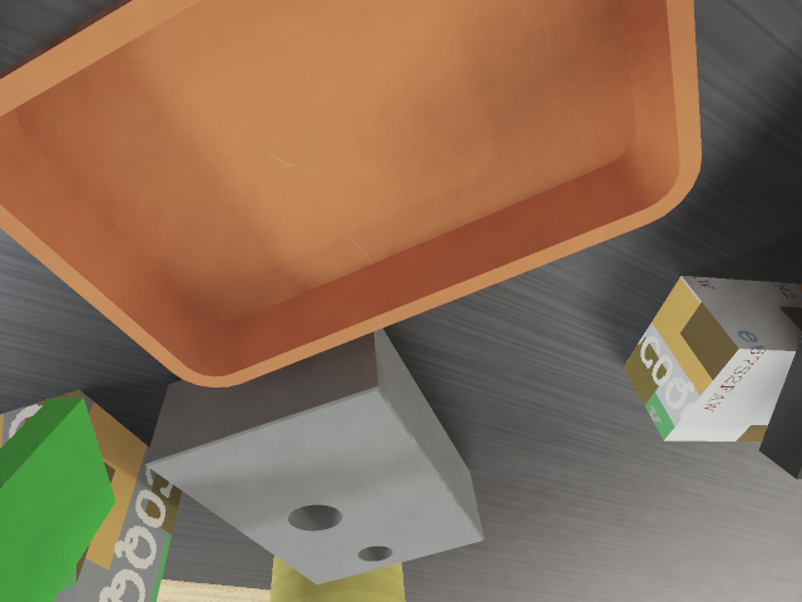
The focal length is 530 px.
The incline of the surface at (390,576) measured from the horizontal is 90 degrees.
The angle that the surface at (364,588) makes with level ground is 90 degrees.
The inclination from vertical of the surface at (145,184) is 90 degrees.
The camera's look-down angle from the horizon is 48 degrees.
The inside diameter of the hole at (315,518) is 1.4 cm.
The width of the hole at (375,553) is 1.0 cm.
